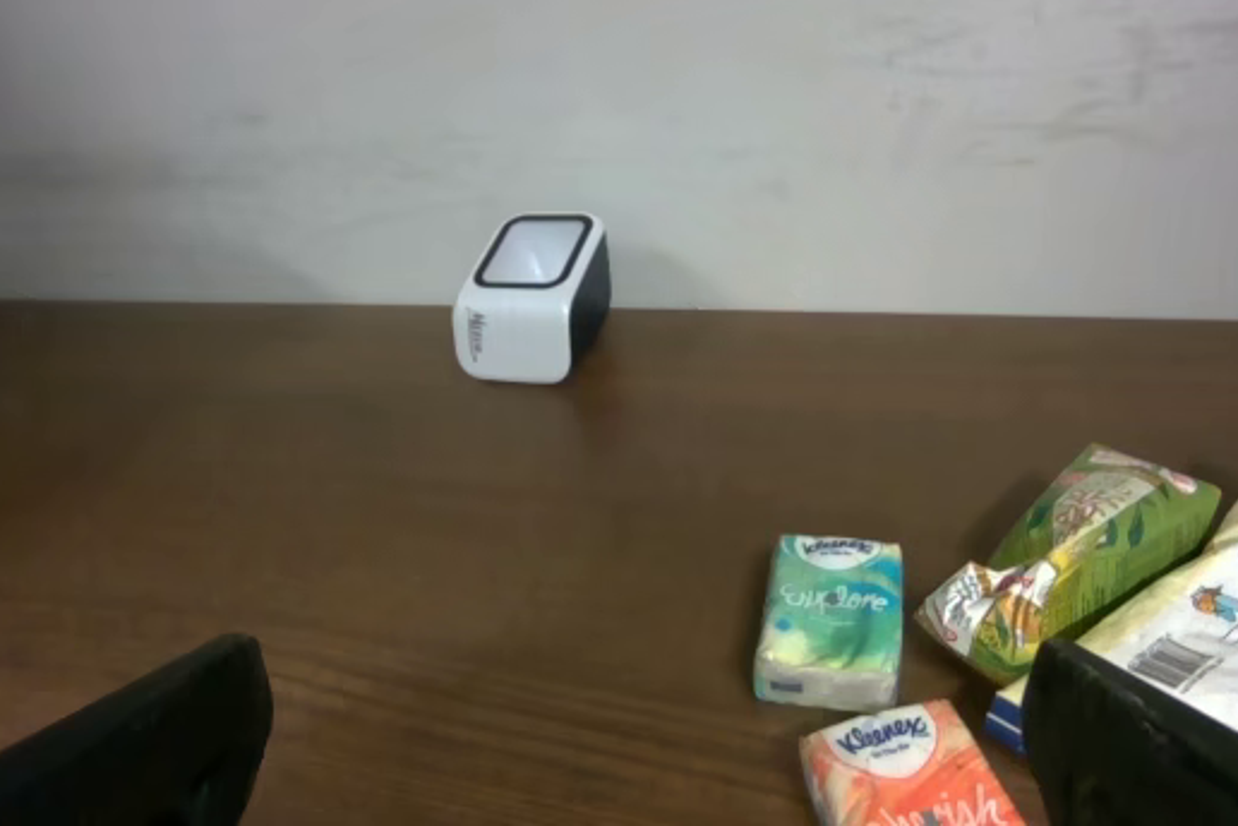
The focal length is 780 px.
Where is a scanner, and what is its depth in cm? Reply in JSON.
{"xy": [531, 298], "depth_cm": 53.3}
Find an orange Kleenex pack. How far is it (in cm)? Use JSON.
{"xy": [915, 774], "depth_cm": 23.5}
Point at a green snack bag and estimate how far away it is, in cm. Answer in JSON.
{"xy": [1073, 558], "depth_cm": 27.7}
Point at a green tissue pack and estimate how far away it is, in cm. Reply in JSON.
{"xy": [828, 620], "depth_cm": 29.7}
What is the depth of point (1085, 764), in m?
0.08
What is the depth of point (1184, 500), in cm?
30.9
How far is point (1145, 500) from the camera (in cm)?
30.0
